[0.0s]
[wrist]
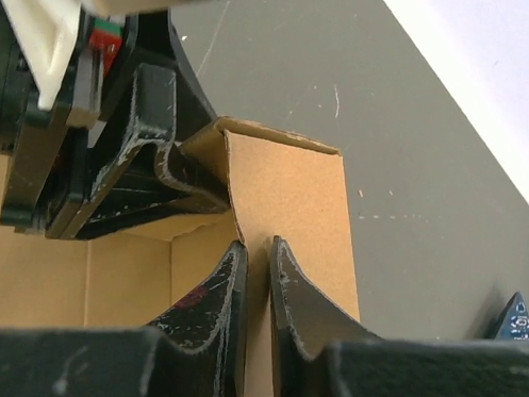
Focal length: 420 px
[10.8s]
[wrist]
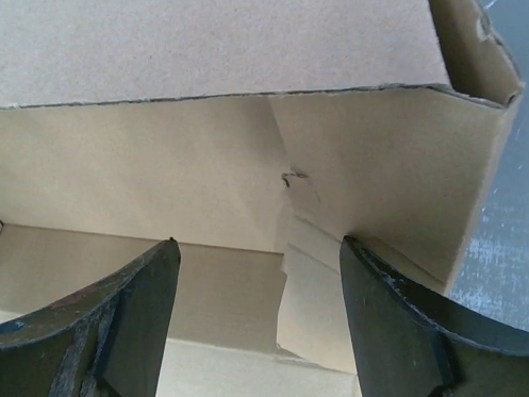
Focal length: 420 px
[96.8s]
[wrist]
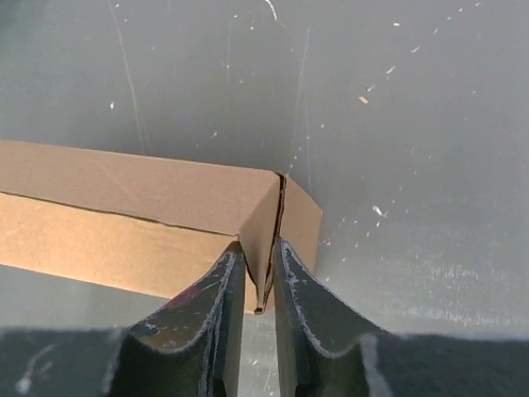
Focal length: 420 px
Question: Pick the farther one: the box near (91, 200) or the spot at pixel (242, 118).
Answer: the spot at pixel (242, 118)

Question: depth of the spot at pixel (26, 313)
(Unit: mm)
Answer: 405 millimetres

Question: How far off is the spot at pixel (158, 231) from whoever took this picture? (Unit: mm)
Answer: 177 millimetres

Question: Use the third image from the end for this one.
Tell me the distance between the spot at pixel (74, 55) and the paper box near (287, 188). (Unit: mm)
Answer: 84 millimetres

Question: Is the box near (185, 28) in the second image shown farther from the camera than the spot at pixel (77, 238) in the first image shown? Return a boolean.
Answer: false

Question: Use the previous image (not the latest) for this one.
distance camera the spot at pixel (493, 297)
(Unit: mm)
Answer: 228 millimetres

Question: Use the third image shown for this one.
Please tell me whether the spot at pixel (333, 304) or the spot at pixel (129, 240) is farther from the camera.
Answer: the spot at pixel (129, 240)

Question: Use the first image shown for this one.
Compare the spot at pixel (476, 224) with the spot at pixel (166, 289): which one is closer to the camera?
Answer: the spot at pixel (166, 289)

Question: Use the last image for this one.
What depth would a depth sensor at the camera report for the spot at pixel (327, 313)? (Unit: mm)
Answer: 85 millimetres

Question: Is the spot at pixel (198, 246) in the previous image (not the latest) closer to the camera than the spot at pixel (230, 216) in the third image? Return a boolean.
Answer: false

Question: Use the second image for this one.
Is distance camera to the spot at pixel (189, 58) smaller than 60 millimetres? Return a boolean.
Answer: false

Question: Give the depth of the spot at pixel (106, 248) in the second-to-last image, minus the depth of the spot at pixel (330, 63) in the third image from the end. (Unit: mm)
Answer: -199 millimetres

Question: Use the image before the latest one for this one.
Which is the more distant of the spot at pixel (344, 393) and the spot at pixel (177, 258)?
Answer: the spot at pixel (344, 393)

